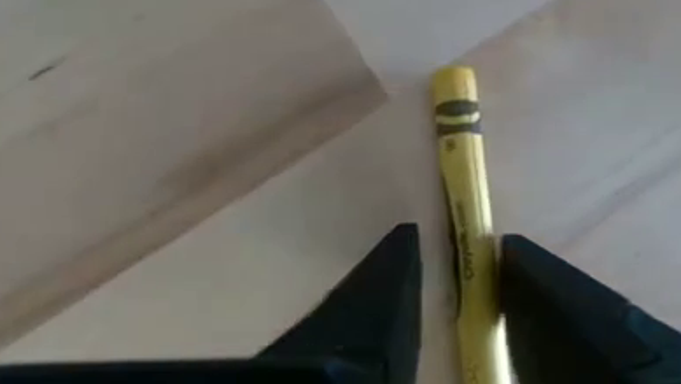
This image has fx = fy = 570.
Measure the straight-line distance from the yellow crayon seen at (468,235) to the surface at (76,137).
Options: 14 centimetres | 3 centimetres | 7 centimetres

7 centimetres

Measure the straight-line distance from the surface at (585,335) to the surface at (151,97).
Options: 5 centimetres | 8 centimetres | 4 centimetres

8 centimetres

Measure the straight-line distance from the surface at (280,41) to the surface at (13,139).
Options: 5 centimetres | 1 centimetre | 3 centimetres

5 centimetres

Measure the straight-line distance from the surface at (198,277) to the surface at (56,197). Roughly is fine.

3 centimetres.

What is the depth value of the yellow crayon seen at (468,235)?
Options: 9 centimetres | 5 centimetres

9 centimetres

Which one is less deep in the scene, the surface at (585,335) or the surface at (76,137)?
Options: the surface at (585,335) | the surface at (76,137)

the surface at (585,335)

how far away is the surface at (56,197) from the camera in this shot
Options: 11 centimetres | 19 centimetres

11 centimetres

